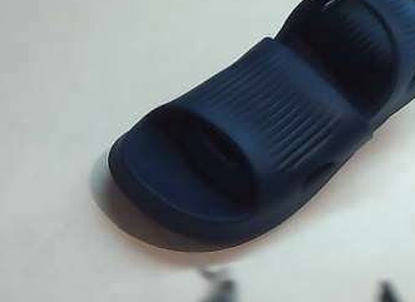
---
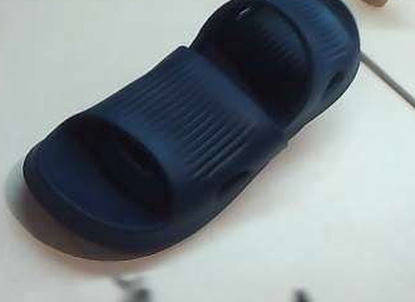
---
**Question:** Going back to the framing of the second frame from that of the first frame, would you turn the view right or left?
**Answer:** right

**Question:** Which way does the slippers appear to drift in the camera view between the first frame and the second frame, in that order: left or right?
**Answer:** left

